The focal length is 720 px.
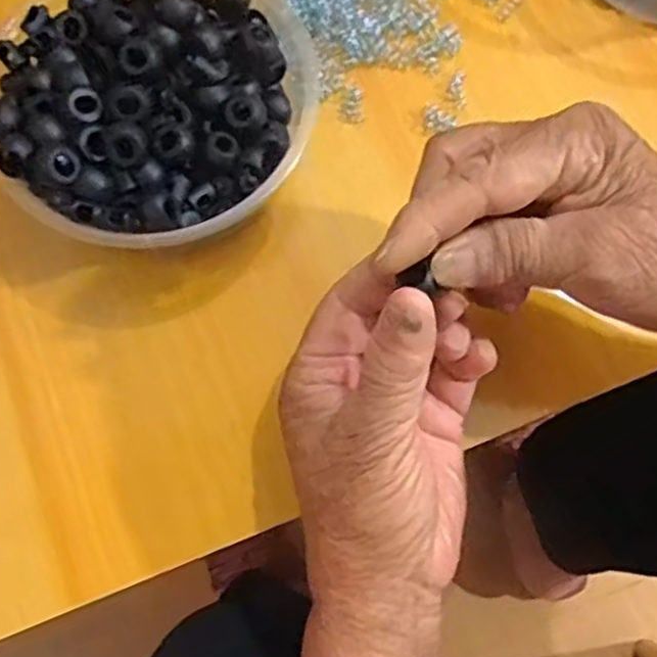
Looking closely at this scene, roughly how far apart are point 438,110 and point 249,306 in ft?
0.450

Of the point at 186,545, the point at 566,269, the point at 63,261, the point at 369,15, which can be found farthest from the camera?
the point at 369,15

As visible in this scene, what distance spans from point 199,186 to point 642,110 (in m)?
0.228

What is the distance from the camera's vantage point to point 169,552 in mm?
307

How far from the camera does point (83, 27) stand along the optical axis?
31.4 cm

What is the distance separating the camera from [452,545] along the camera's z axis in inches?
10.81

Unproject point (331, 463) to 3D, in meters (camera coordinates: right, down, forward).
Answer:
(0.001, 0.047, 0.252)

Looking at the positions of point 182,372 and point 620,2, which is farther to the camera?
point 620,2

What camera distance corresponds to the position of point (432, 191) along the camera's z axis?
240 mm

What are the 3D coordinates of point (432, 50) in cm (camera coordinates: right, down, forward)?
(5.4, -14.4, 37.3)

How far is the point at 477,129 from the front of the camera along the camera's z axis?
0.865ft

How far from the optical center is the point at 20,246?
34.4 centimetres

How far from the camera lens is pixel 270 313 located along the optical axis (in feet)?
1.113

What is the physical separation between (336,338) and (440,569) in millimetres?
94

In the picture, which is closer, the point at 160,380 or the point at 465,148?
the point at 465,148

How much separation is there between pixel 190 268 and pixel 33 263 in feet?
0.245

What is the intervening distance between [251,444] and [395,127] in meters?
0.174

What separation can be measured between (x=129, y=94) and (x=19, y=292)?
0.370ft

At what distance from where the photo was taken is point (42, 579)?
1.001 ft

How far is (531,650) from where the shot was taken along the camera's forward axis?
2.454 ft

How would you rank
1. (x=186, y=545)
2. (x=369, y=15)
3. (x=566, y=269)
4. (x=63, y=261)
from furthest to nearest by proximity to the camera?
(x=369, y=15) → (x=63, y=261) → (x=186, y=545) → (x=566, y=269)

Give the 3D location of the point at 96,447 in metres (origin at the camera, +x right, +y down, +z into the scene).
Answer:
(-0.103, 0.053, 0.320)
